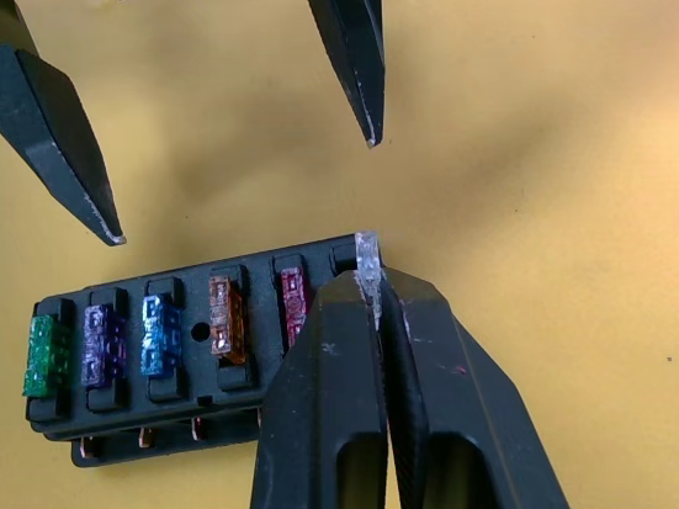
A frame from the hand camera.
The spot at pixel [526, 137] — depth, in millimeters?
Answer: Approx. 156 mm.
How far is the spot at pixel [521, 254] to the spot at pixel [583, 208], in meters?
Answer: Approx. 0.025 m.
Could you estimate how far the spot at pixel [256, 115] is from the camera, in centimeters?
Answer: Approx. 16.8 cm.
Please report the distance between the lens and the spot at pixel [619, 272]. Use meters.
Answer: Approx. 0.138 m.
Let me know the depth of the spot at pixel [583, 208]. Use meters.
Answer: Approx. 0.146 m.
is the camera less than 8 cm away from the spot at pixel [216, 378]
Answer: No.
